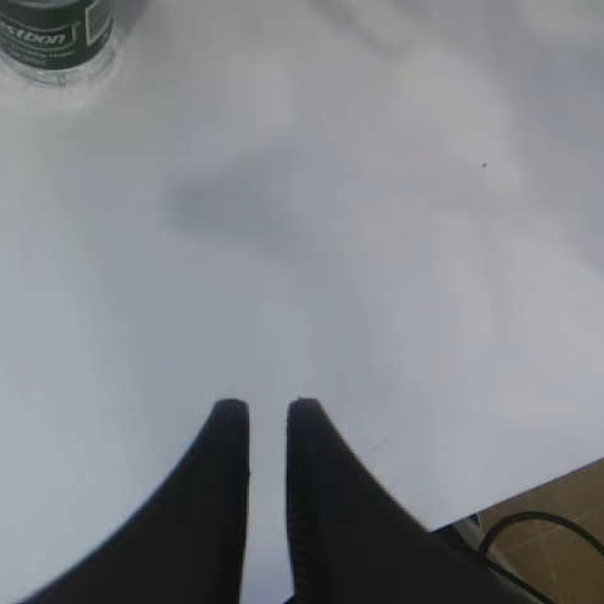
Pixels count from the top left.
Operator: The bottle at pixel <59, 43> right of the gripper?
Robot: nope
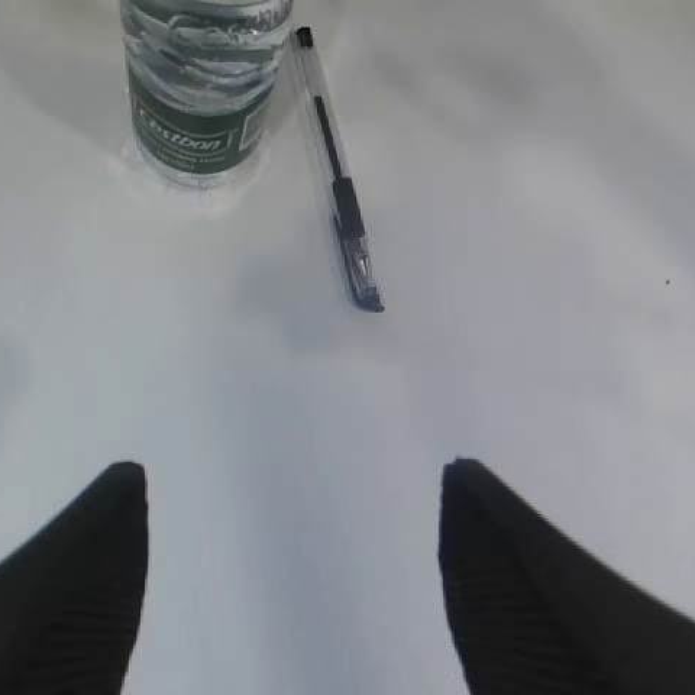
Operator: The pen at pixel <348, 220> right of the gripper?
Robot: yep
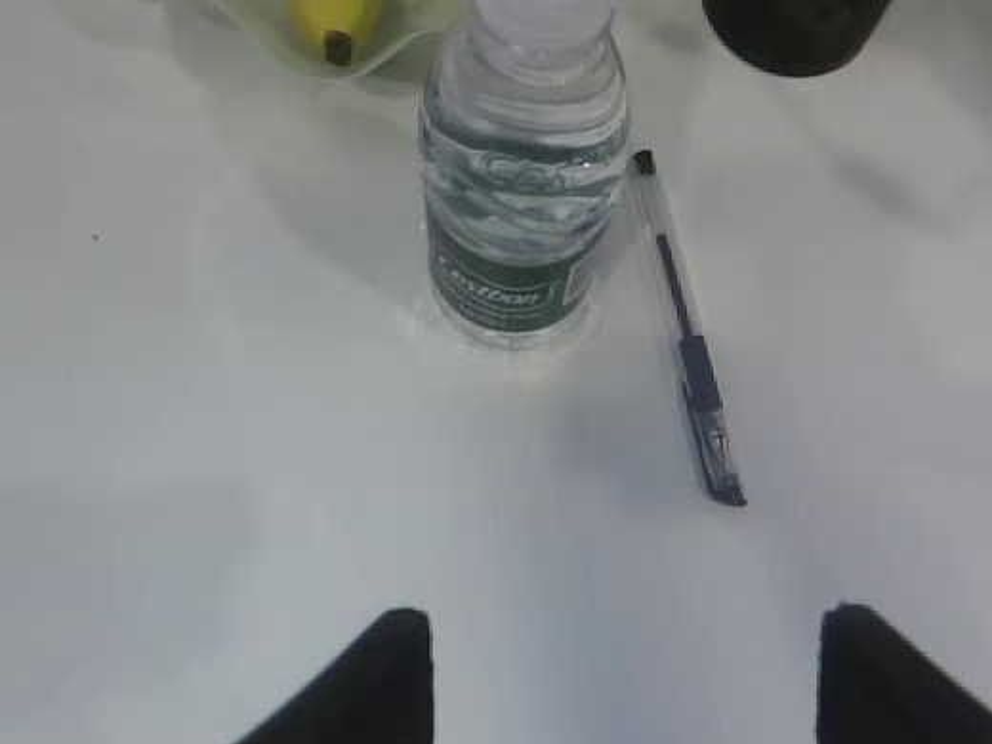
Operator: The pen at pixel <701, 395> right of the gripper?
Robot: yep
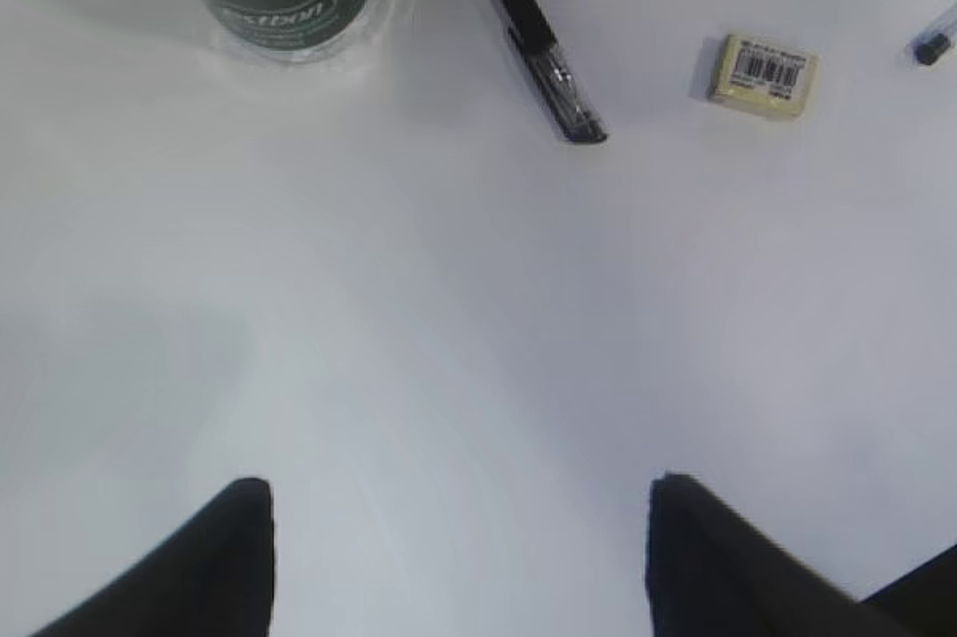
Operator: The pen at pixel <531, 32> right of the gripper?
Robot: yep
